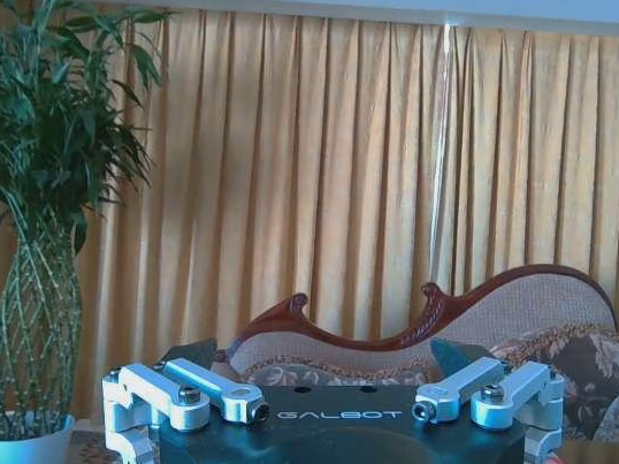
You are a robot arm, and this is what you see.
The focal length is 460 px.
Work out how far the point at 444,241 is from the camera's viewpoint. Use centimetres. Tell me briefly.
247 cm.

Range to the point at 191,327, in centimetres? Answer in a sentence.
The depth is 246 cm.

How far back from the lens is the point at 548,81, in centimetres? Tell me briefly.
256 cm or so.

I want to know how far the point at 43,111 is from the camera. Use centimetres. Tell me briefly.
Depth: 164 cm.

